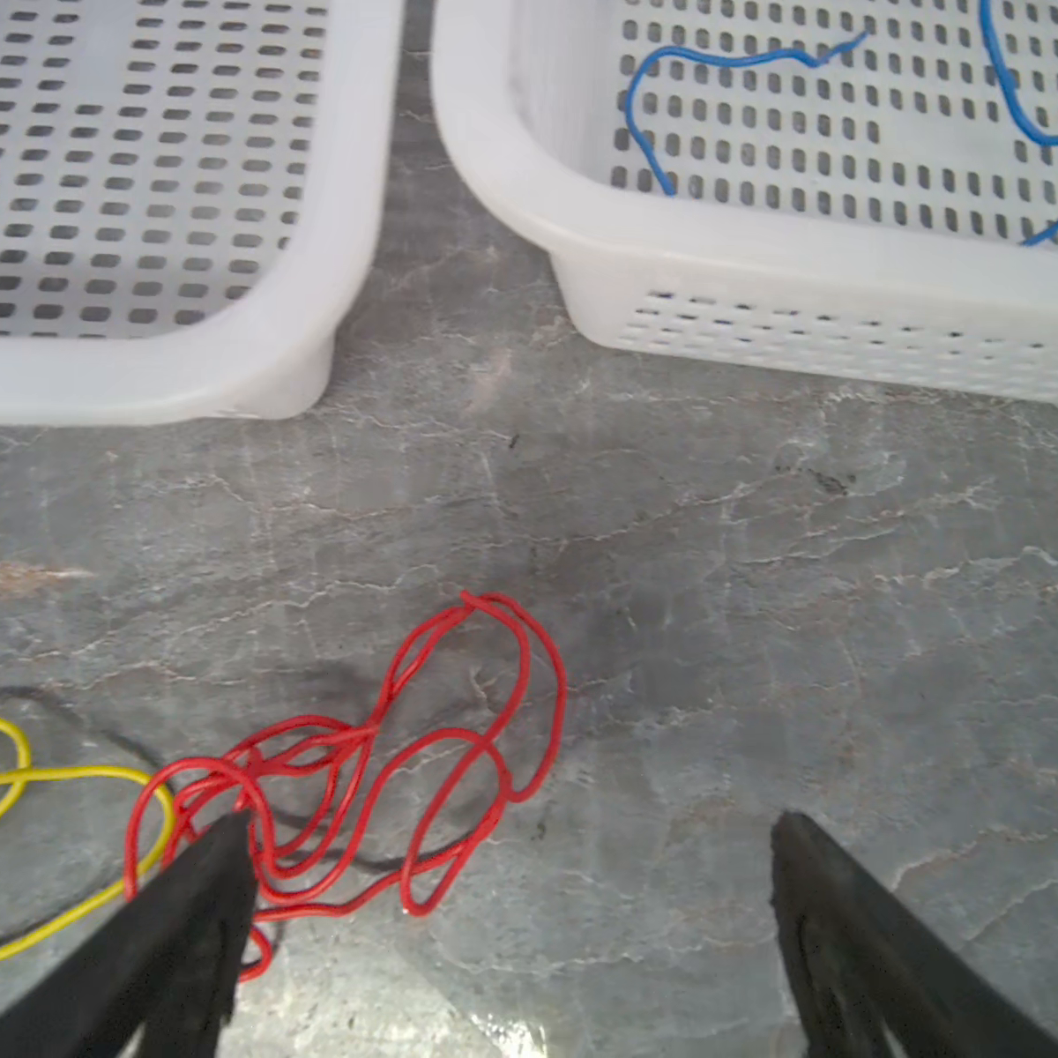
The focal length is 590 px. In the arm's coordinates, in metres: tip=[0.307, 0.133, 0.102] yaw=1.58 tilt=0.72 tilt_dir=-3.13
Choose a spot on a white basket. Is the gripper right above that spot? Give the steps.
White basket: at (845, 258)
Going straight down, the gripper lands at: (502, 764)
Offset right in the picture ≈ 0.058 m
Offset up in the picture ≈ 0.088 m
Picture right, in the arm's axes = (cos(yaw), sin(yaw)) = (cos(1.58), sin(1.58)) = (-0.009, 1.000)
Picture up, in the arm's axes = (-sin(yaw), cos(yaw)) = (-1.000, -0.009)
Move = offset right × picture right + offset up × picture up = 0.058 × (-0.009, 1.000) + 0.088 × (-1.000, -0.009) = (-0.089, 0.057) m
Goal = tip + move = (0.307, 0.133) + (-0.089, 0.057) = (0.218, 0.190) m
Length of the move = √((-0.089)² + 0.057²) = 0.106 m
Lined up (within 0.02 m)? 0.106 ≥ 0.02, so no
